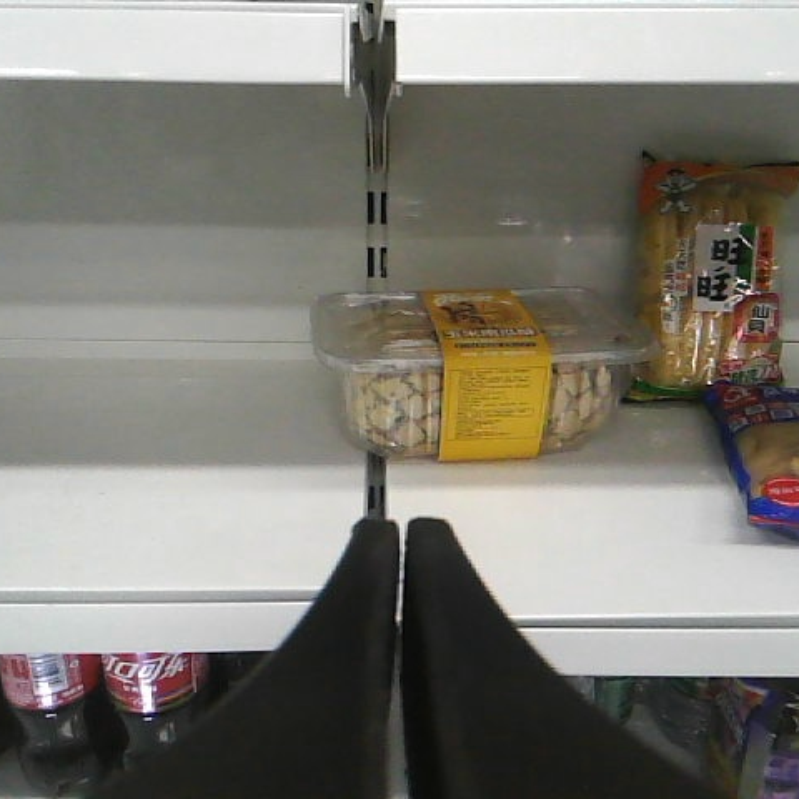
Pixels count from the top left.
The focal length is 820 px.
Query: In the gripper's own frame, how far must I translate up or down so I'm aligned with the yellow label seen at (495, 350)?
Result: Down 11.1 centimetres.
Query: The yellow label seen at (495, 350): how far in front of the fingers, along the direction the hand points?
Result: 41.4 centimetres.
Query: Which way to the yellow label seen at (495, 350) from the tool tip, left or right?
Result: Right.
